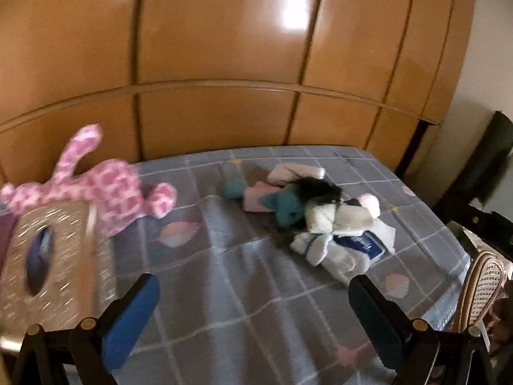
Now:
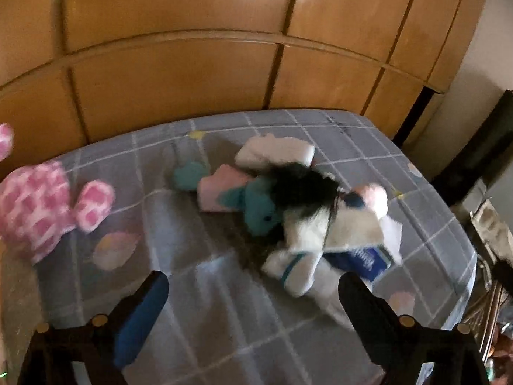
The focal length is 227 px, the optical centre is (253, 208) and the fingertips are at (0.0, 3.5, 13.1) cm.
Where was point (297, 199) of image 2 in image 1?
[313, 196]
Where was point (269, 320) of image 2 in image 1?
[296, 283]
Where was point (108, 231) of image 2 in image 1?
[173, 221]
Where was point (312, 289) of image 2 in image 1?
[326, 258]
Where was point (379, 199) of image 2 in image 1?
[372, 202]
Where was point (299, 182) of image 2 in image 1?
[314, 186]
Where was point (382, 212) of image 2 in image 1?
[375, 212]
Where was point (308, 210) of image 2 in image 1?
[321, 202]
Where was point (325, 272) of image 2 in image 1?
[335, 246]
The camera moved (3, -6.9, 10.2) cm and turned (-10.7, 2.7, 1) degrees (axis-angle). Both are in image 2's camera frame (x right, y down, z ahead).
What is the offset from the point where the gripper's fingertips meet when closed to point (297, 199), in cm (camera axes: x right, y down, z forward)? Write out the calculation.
Same point in image 1: (313, 196)
Lens distortion: small
With the camera's turn undone = (313, 196) rotated by (10.7, -2.7, -1) degrees = (303, 152)
Shift in y = 152 - 199 = -47 px
Pixels from centre = 152 - 208 = -56 px
Depth = (focal length * move down - pixels from centre * move ahead) / shift = (227 * (-6.9) - (-56) * 10.2) / (-47) = (-1566.3 - (-571.2)) / (-47) = -995.1 / (-47) = 21.2 cm
Right of the camera = (x - centre x) * depth / focal length = (297 - 253) * 21.2 / 227 = 4.1 cm
Down from the camera = (y - centre y) * depth / focal length = (199 - 208) * 21.2 / 227 = -0.8 cm
Offset = (right, down, depth) - fingertips = (4.1, -0.8, 21.2) - (0.0, 3.5, 13.1) = (4.1, -4.3, 8.1) cm
Between the fingers? no
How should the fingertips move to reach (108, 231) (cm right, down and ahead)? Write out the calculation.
Same point in image 1: (173, 221)
Lens distortion: too large to triangulate
Depth: about 23.1 cm
Right of the camera: about -17.3 cm
Down from the camera: about 2.8 cm
Offset = (right, down, depth) - fingertips = (-17.3, 2.8, 23.1) - (0.0, 3.5, 13.1) = (-17.3, -0.7, 10.0) cm
Between the fingers? no
